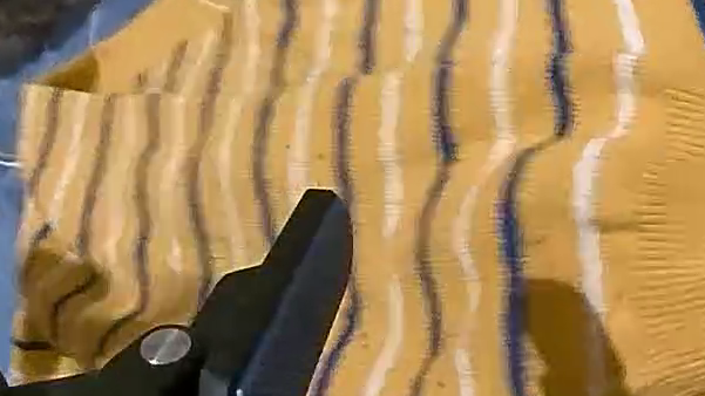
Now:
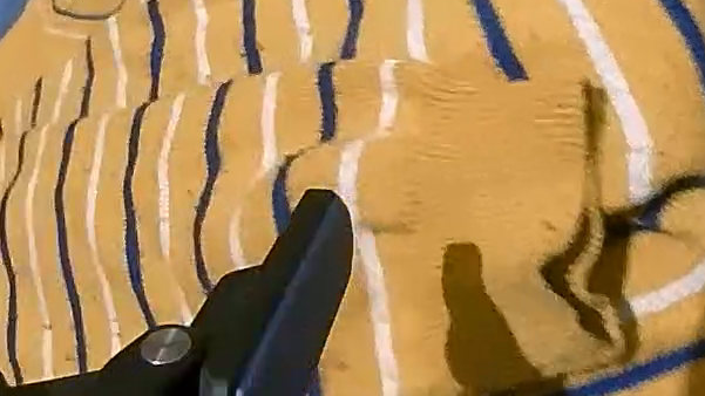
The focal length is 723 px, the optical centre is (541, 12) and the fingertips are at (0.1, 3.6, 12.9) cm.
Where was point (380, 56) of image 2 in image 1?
[471, 70]
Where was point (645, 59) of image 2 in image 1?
[689, 102]
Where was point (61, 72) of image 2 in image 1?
[203, 38]
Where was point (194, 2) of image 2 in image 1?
out of view
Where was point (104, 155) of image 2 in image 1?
[234, 120]
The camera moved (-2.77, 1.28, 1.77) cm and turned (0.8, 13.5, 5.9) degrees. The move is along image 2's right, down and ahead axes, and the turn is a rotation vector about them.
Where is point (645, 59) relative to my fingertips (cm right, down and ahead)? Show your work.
Match in image 1: (689, 102)
Lens distortion: small
Corrected for the turn = (689, 102) rotated by (-0.8, -13.5, -5.9) degrees = (526, 104)
Disparity in x = 526 − 645 = -119 px
Pixels from centre = 526 − 541 = -15 px
Depth = (focal length × move right − pixels from centre × move ahead) / disparity = (723 × (-2.77) − (-15) × 1.77) / (-119) = (-2002.71 − (-26.55)) / (-119) = -1976.16 / (-119) = 16.6 cm
Right of the camera = (x − centre x) × depth / focal length = (645 − 541) × 16.6 / 723 = 2.4 cm
Down from the camera = (y − centre y) × depth / focal length = (59 − 12) × 16.6 / 723 = 1.1 cm
Offset = (right, down, depth) − fingertips = (2.4, 1.1, 16.6) − (0.1, 3.6, 12.9) = (2.3, -2.5, 3.7) cm
Between the fingers? no
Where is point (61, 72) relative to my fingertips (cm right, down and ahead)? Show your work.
Match in image 1: (203, 38)
Lens distortion: too large to triangulate
Depth by eye ≈ 27.0 cm
Right of the camera ≈ -21.4 cm
Down from the camera ≈ 2.7 cm
Offset = (right, down, depth) − fingertips = (-21.4, 2.7, 27.0) − (0.1, 3.6, 12.9) = (-21.5, -0.9, 14.1) cm
Between the fingers? no
